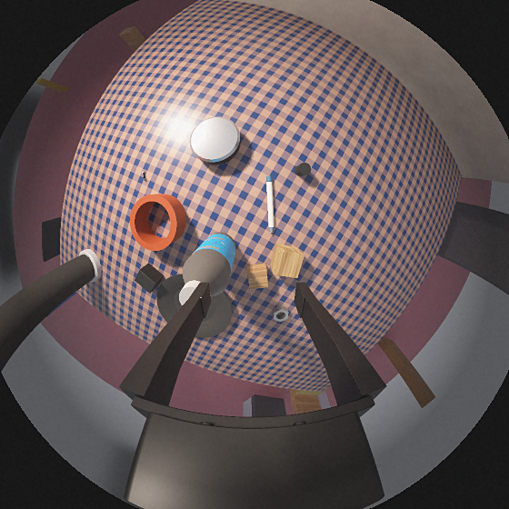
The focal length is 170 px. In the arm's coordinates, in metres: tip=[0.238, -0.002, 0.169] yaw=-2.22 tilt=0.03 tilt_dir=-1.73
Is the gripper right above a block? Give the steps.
Block: at (257, 275)
Where the gripper would land: (250, 242)
Gap right in the picture: about 0.013 m
Gap up in the picture: about -0.053 m
Picture right, in the arm's axes = (cos(yaw), sin(yaw)) = (cos(-2.22), sin(-2.22)) = (-0.605, -0.797)
Picture up, in the arm's axes = (-sin(yaw), cos(yaw)) = (0.797, -0.605)
Move = gap right * picture right + gap up * picture up = 0.013 * (-0.605, -0.797) + (-0.053) * (0.797, -0.605) = (-0.050, 0.022) m
New position = tip + move = (0.238, -0.002) + (-0.050, 0.022) = (0.188, 0.020) m
Distance to move = sqrt((-0.050)^2 + 0.022^2) = 0.055 m
Lined up (within 0.02 m)? 0.055 >= 0.02, so no
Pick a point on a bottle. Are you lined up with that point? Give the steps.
Bottle: at (209, 265)
Where the gripper would land: (250, 242)
Gap right in the picture: about -0.047 m
Gap up in the picture: about 0.009 m (measured parallel to the ground, though from here the point appears below the landing spot)
Picture right, in the arm's axes = (cos(yaw), sin(yaw)) = (cos(-2.22), sin(-2.22)) = (-0.605, -0.797)
Picture up, in the arm's axes = (-sin(yaw), cos(yaw)) = (0.797, -0.605)
Move = gap right * picture right + gap up * picture up = -0.047 * (-0.605, -0.797) + 0.009 * (0.797, -0.605) = (0.036, 0.032) m
New position = tip + move = (0.238, -0.002) + (0.036, 0.032) = (0.274, 0.030) m
Distance to move = sqrt(0.036^2 + 0.032^2) = 0.048 m
Lined up (within 0.02 m)? 0.048 >= 0.02, so no
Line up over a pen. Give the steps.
Pen: at (270, 203)
Where the gripper would land: (250, 242)
Gap right in the picture: about 0.035 m
Gap up in the picture: about 0.073 m
Picture right, in the arm's axes = (cos(yaw), sin(yaw)) = (cos(-2.22), sin(-2.22)) = (-0.605, -0.797)
Picture up, in the arm's axes = (-sin(yaw), cos(yaw)) = (0.797, -0.605)
Move = gap right * picture right + gap up * picture up = 0.035 * (-0.605, -0.797) + 0.073 * (0.797, -0.605) = (0.037, -0.072) m
New position = tip + move = (0.238, -0.002) + (0.037, -0.072) = (0.275, -0.074) m
Distance to move = sqrt(0.037^2 + (-0.072)^2) = 0.081 m
Lined up before moving (within 0.02 m)? 0.081 >= 0.02, so no
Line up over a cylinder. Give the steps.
Cylinder: at (303, 169)
Where the gripper would land: (250, 242)
Gap right in the picture: about 0.088 m
Gap up in the picture: about 0.134 m
Picture right, in the arm's axes = (cos(yaw), sin(yaw)) = (cos(-2.22), sin(-2.22)) = (-0.605, -0.797)
Picture up, in the arm's axes = (-sin(yaw), cos(yaw)) = (0.797, -0.605)
Move = gap right * picture right + gap up * picture up = 0.088 * (-0.605, -0.797) + 0.134 * (0.797, -0.605) = (0.054, -0.151) m
New position = tip + move = (0.238, -0.002) + (0.054, -0.151) = (0.292, -0.153) m
Distance to move = sqrt(0.054^2 + (-0.151)^2) = 0.160 m
Lined up before moving (within 0.02 m)? 0.160 >= 0.02, so no
